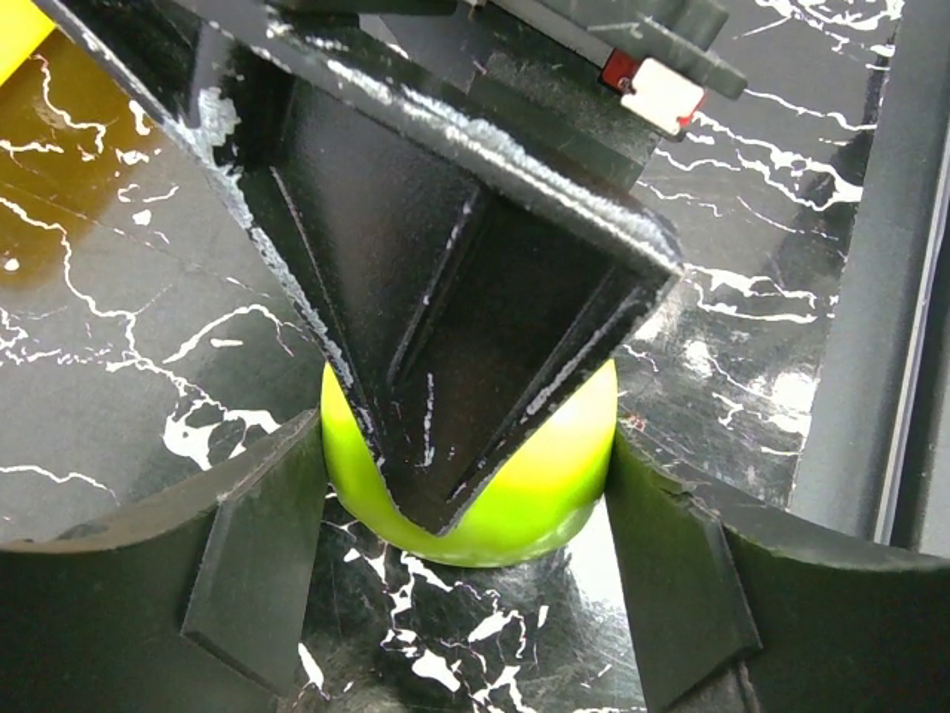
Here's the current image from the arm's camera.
the green apple distance (gripper tips) ... 3 cm
